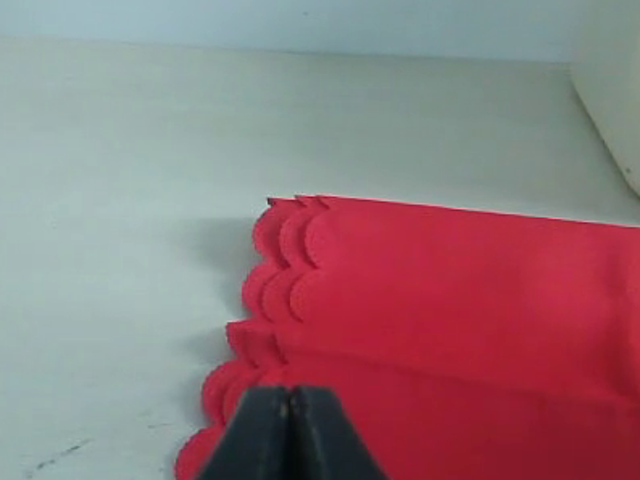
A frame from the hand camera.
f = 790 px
Camera distance of the surface at [500, 479] (inches)? Leave out the unit.
Answer: 12.5
Camera distance of the surface at [471, 339] (inches)? Leave out the unit.
Answer: 14.8
Camera distance of the surface at [432, 234] (inches)? Leave out the unit.
Answer: 16.8
Camera distance of the surface at [634, 318] (inches)? Leave out the unit.
Answer: 15.3
Camera distance of the surface at [574, 387] (inches)? Leave out the unit.
Answer: 14.0
Camera distance of the surface at [519, 205] (inches)? Leave out the unit.
Answer: 19.2
